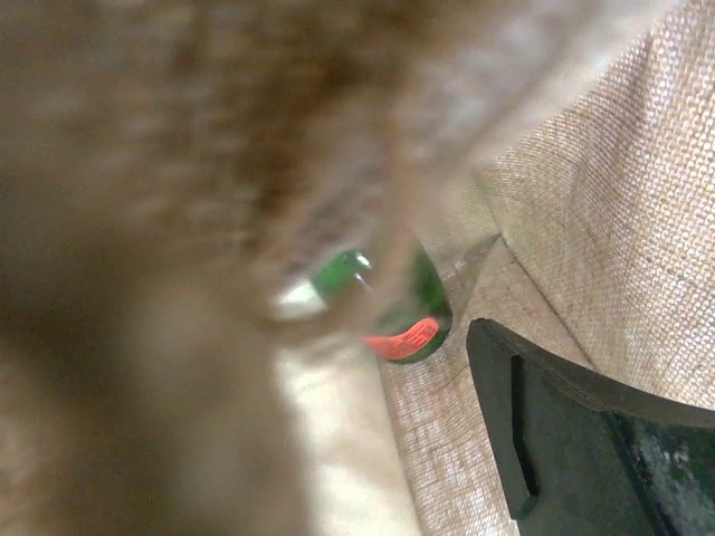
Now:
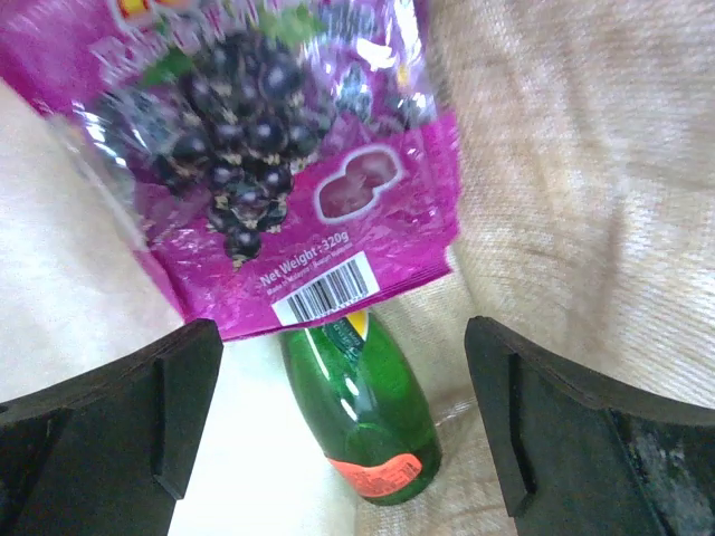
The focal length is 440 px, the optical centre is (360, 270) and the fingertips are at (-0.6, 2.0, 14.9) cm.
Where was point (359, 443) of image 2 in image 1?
[385, 320]
